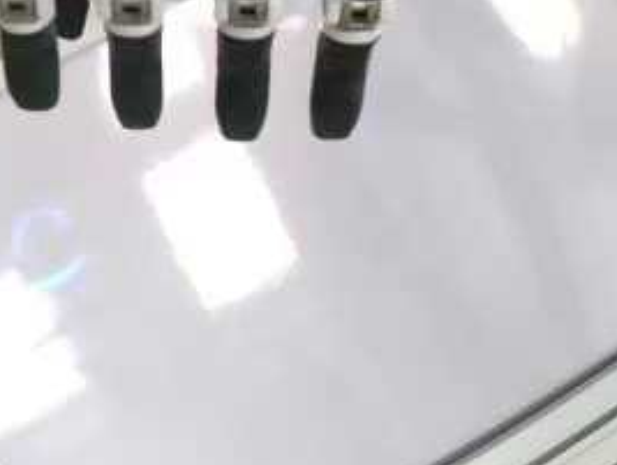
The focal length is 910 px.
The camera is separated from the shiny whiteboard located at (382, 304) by 651 mm.
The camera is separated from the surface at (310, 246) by 624 mm.
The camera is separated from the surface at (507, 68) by 629 mm.
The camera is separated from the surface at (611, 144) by 667 mm.
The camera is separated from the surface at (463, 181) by 642 mm.
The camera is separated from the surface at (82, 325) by 596 mm.
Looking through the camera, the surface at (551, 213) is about 668 mm away.
